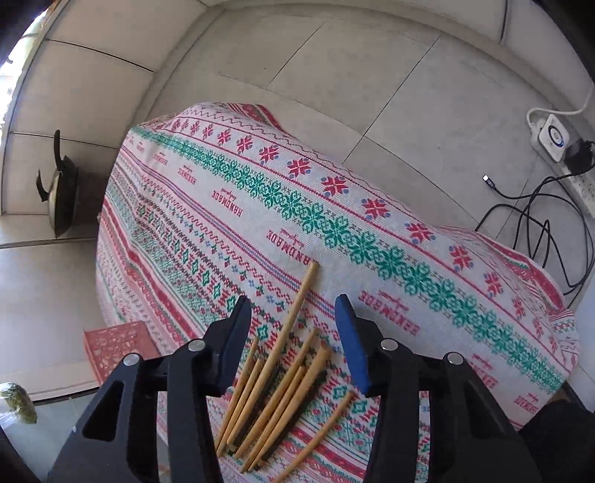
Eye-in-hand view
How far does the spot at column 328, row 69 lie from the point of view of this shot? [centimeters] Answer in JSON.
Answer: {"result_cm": 39.4}
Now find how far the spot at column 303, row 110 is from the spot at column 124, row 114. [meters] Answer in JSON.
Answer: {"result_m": 0.883}
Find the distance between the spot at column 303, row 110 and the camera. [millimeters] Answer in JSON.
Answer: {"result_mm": 427}
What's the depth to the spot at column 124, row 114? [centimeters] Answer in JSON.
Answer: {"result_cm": 69.5}
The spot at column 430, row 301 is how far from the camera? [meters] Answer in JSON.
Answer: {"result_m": 0.104}
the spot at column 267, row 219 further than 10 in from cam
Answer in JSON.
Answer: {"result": false}
